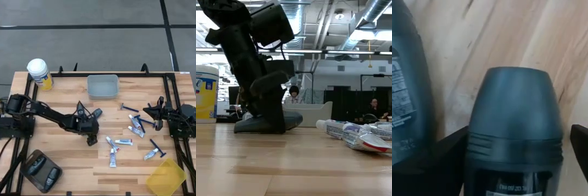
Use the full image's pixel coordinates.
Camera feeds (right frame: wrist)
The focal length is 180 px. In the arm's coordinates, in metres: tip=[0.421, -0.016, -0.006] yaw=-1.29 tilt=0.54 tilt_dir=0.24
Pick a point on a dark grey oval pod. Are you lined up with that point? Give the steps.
Dark grey oval pod: pixel (515, 120)
Going straight down, the gripper lands at: (524, 130)
Offset right in the picture ≈ -0.007 m
Offset up in the picture ≈ 0.004 m
Picture right, in the arm's axes = (cos(yaw), sin(yaw)) = (cos(-1.29), sin(-1.29)) = (0.277, -0.961)
Picture up, in the arm's axes = (-sin(yaw), cos(yaw)) = (0.961, 0.277)
Move = offset right × picture right + offset up × picture up = -0.007 × (0.277, -0.961) + 0.004 × (0.961, 0.277) = (0.002, 0.008) m
Target = tip + move = (0.421, -0.016) + (0.002, 0.008) = (0.423, -0.008) m
Length of the move = √(0.002² + 0.008²) = 0.008 m
Lined up (within 0.02 m)? 0.008 < 0.02, so yes
